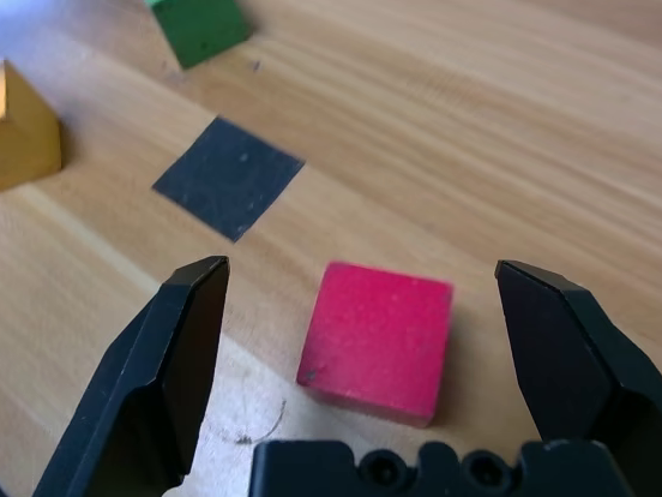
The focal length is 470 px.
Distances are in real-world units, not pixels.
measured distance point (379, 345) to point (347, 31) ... 18.6 centimetres
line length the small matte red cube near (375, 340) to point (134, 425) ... 7.6 centimetres
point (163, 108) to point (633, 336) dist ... 23.5 centimetres
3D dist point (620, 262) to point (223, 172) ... 17.0 centimetres
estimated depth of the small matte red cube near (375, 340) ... 13.8 centimetres
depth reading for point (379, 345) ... 13.7 centimetres
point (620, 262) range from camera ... 17.6 centimetres
